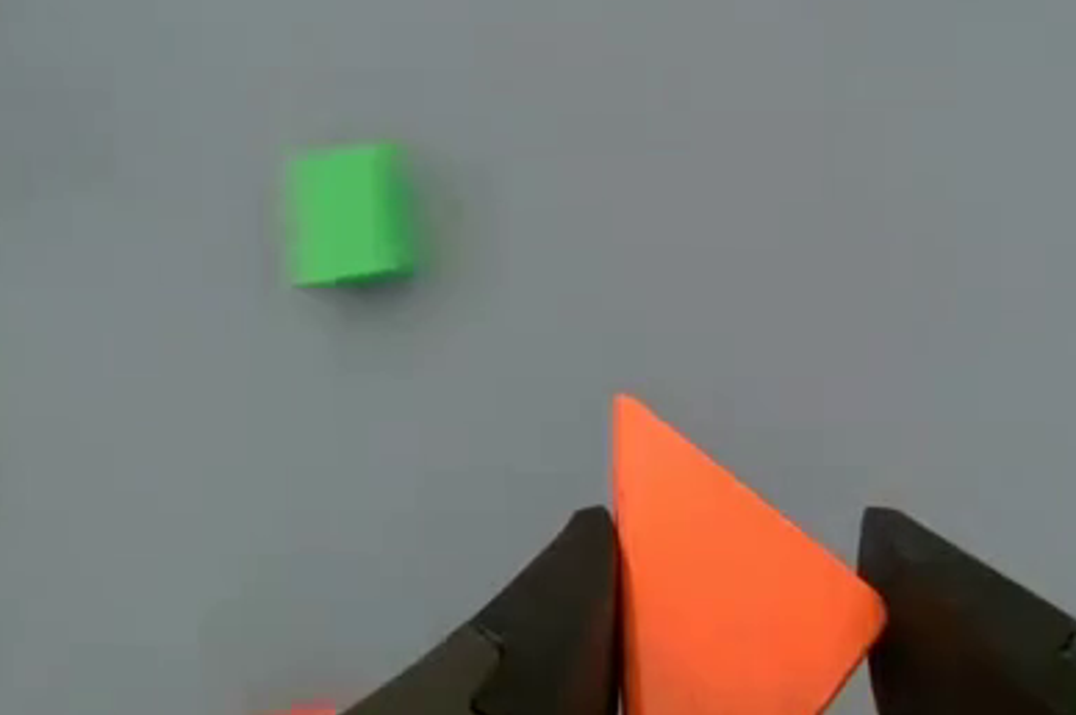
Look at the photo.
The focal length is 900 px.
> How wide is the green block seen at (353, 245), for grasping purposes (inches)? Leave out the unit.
1.3
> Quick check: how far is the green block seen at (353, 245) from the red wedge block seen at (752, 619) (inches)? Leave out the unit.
7.9
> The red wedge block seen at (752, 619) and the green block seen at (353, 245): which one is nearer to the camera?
red wedge block
